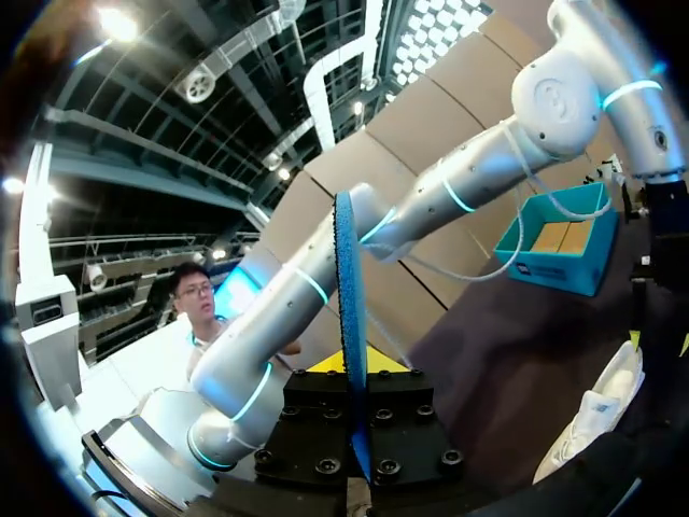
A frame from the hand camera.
Would you say the spot at [270, 183] lies more than 10 metres from where the camera is? No.
which one is more distant the spot at [257, 256] or the spot at [366, 99] The spot at [366, 99] is further.
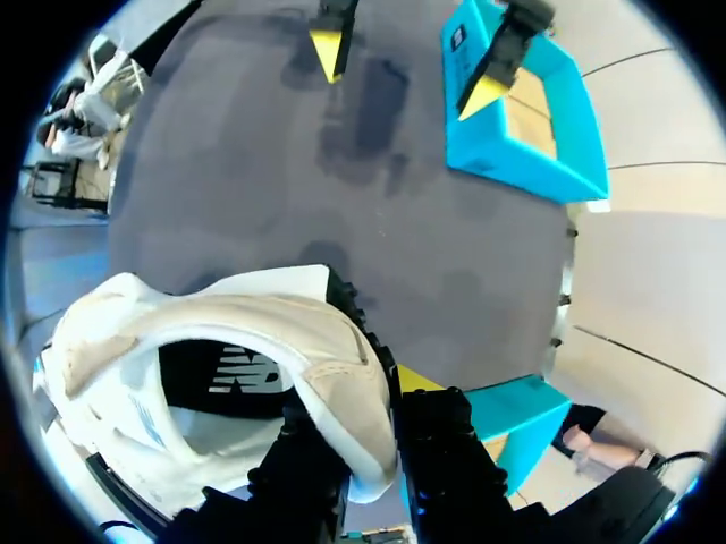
Would you say the spot at [246, 322] lies more than 0.04 metres from where the camera is? Yes.
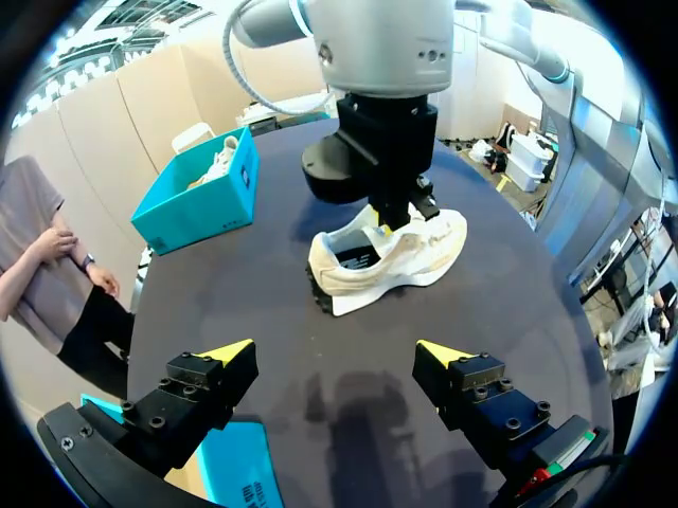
Would you say the spot at [323, 150] lies more than 0.33 metres from where the camera is? No.
